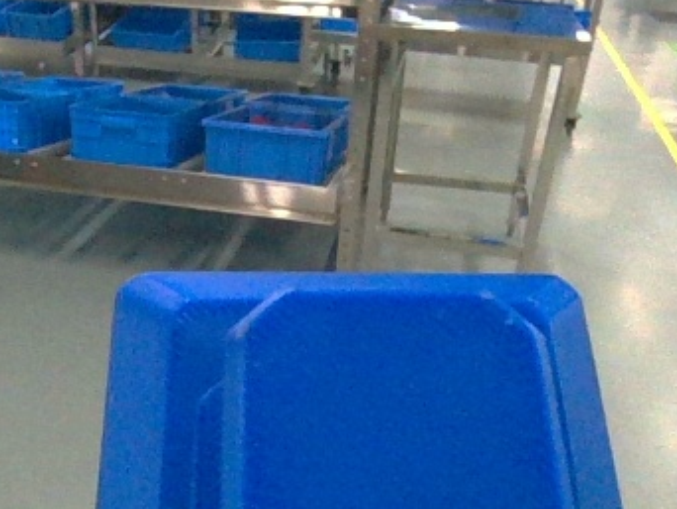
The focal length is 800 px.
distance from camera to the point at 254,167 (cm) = 224
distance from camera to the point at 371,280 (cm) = 7
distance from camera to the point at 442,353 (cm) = 7
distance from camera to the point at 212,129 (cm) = 222
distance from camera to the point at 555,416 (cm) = 7
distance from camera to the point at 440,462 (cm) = 6
